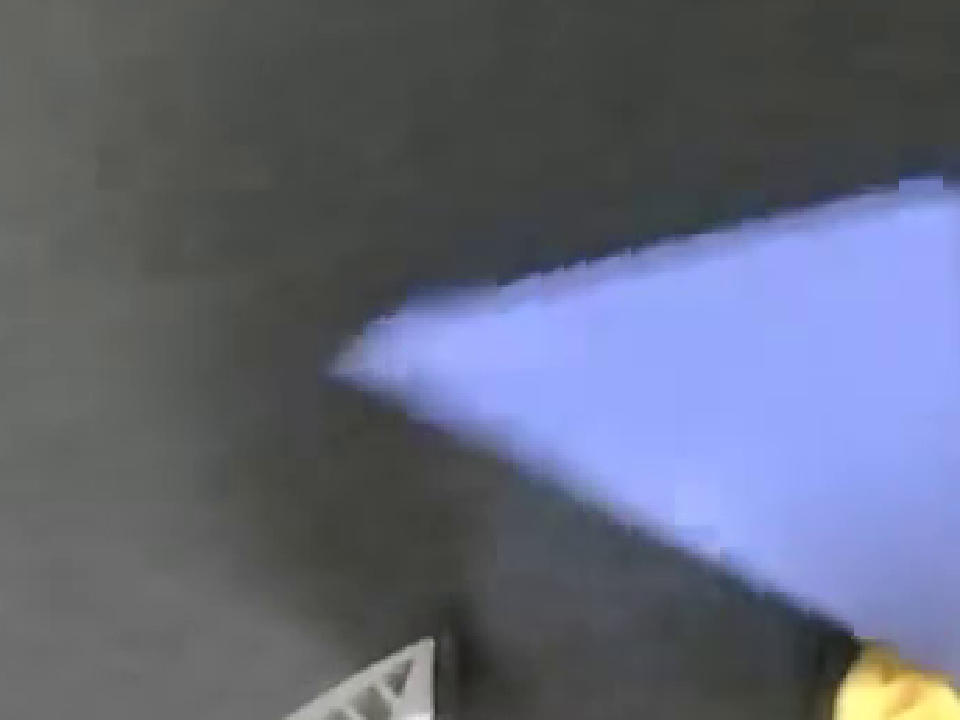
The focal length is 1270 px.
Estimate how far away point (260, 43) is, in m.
0.09
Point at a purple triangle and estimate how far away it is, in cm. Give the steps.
Position in the image: (793, 408)
Edge pixels: (680, 544), (852, 196)
Size in the image = sqrt((852 - 680)^2 + (544 - 196)^2) = 388 px
Real size ≈ 3.0 cm
Depth = focal length * real size / size in the image = 1270 * 3.0 / 388 = 9.8 cm
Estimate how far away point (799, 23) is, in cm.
8.6
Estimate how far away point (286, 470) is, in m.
0.10
